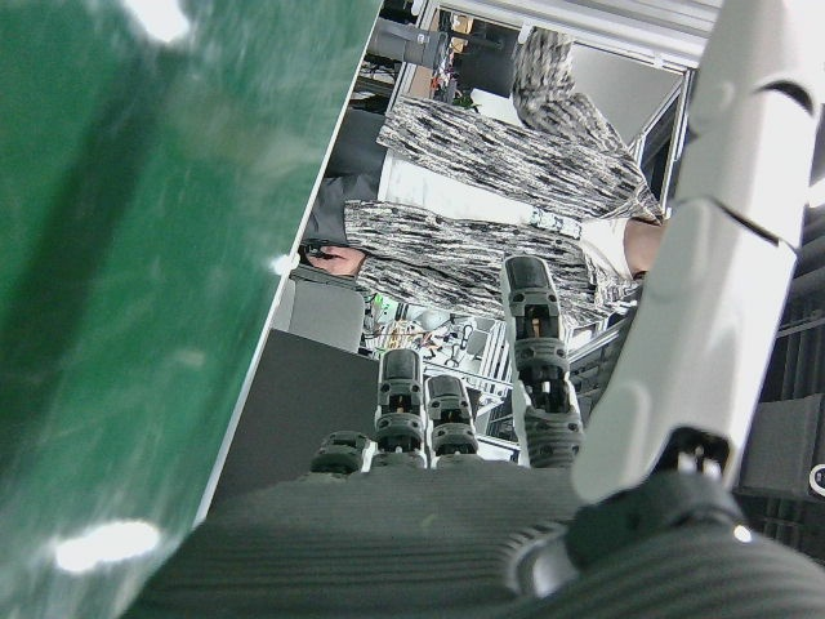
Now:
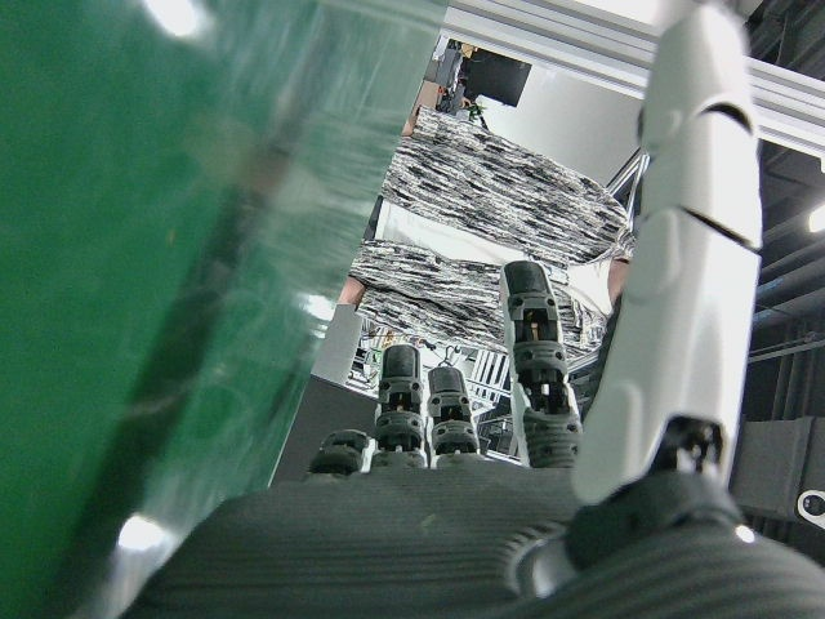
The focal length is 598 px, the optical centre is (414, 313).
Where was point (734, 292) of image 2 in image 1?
moved
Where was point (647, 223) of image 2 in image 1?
moved
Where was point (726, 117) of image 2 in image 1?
moved
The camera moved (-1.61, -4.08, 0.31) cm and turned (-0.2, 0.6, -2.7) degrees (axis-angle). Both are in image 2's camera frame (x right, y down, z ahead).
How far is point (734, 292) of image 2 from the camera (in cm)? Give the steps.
Match in image 1: it moved, so can't triangulate
Depth by eye ~ 8.2 cm
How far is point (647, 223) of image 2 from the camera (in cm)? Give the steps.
Match in image 1: it moved, so can't triangulate
Depth by eye ~ 8.8 cm
